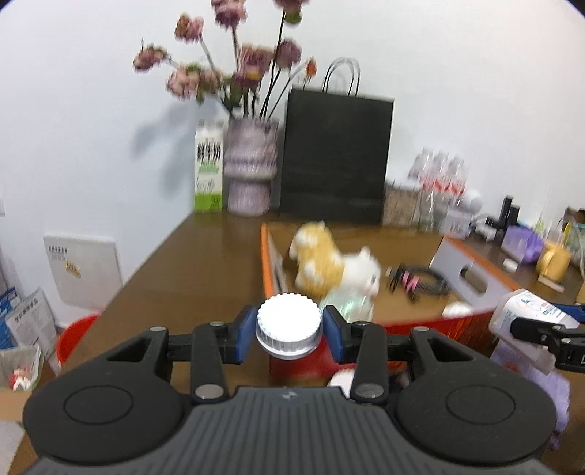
Query: please estimate depth for the orange cardboard box at x=472, y=322
Result: 22.9cm
Query: what's the real distance the white ribbed cap at x=289, y=322 to the orange cardboard box at x=472, y=322
Result: 21.4cm
Query: Depth reading at the white ribbed cap at x=289, y=322?
Result: 13.6cm
